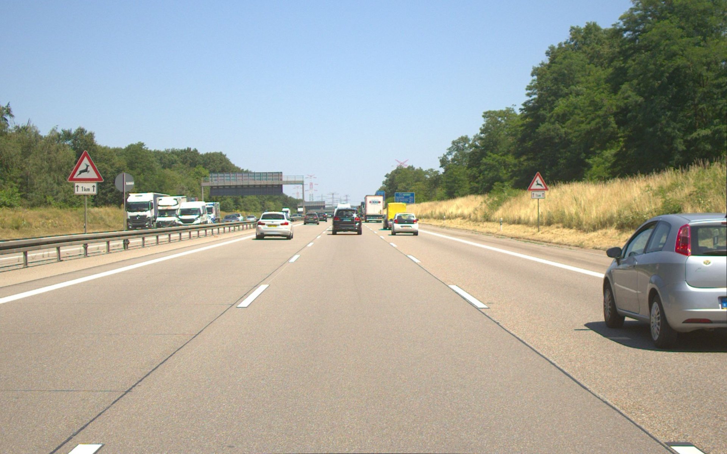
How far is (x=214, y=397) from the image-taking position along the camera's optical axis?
33.9 ft

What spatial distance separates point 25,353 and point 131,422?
4.59 m

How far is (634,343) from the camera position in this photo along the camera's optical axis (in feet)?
48.4

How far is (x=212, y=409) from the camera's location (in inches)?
388

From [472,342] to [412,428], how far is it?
582 centimetres

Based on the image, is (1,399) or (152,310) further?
(152,310)

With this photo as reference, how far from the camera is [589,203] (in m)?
69.1

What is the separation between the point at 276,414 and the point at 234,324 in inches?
296

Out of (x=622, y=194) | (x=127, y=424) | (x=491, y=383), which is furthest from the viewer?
(x=622, y=194)

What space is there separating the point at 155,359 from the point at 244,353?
1.01 m

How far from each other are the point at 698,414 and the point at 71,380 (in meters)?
5.36

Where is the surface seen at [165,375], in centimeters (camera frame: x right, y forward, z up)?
(-176, 1170, -138)

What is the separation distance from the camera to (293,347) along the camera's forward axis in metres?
14.1

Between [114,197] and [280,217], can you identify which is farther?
[280,217]

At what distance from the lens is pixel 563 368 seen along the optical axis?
12.4m

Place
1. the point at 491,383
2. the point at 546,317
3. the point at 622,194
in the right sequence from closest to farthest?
1. the point at 491,383
2. the point at 546,317
3. the point at 622,194

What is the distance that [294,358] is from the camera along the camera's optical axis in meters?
13.1

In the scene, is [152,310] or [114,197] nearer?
[152,310]

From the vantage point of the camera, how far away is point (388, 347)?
1423 cm

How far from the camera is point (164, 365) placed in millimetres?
12423

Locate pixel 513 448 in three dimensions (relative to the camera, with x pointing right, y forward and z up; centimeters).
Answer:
(96, 818, -142)

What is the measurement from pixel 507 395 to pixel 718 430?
6.57 feet

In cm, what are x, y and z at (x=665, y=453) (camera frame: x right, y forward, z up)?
(193, 821, -145)
